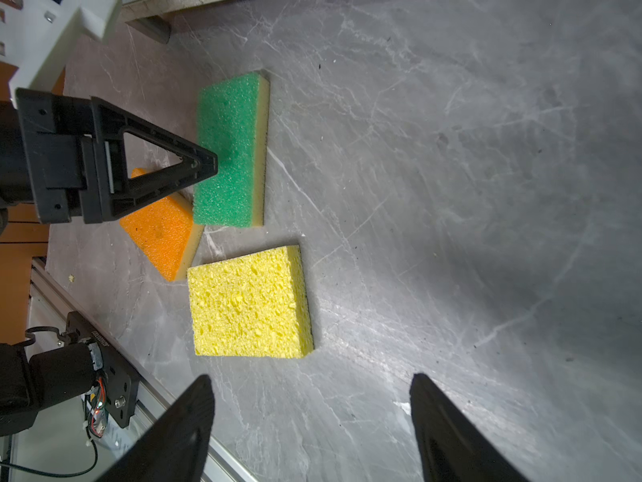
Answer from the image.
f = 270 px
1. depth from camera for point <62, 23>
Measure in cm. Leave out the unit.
14.7
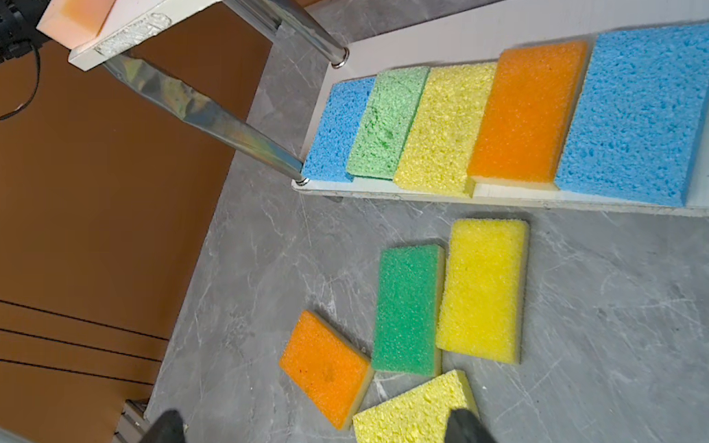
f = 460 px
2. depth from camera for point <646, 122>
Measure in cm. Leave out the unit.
32.5
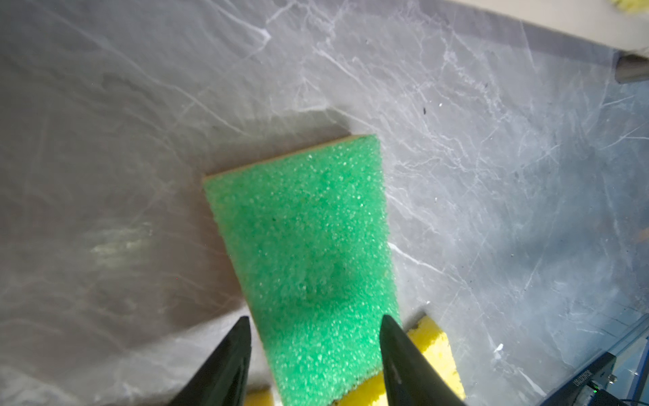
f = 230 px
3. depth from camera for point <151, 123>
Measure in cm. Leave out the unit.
8.1
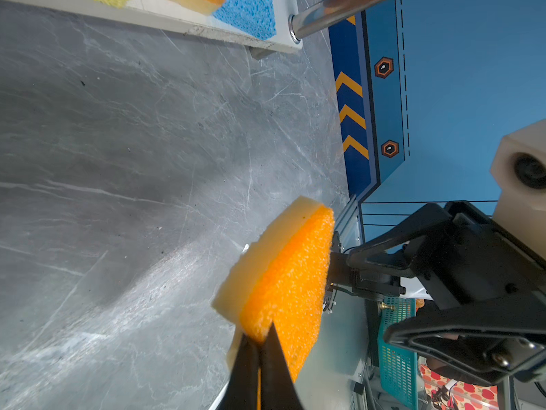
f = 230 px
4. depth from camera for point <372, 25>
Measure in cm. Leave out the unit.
58.3
